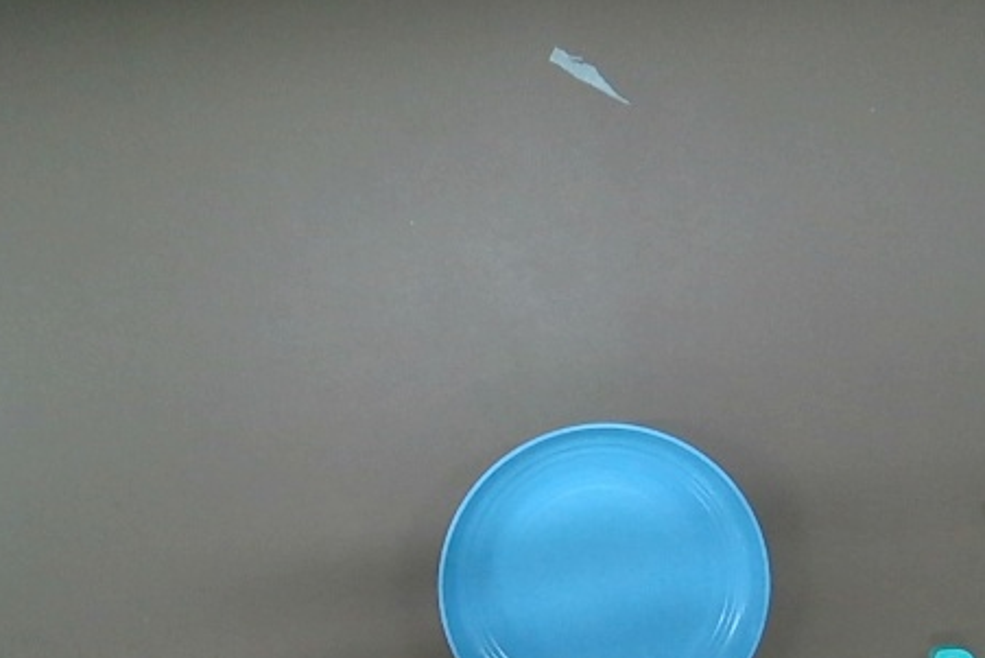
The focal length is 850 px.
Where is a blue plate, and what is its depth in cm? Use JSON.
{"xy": [606, 582], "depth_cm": 52.1}
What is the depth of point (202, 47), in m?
0.498
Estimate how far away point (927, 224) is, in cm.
51.1
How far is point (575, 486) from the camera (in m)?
0.515
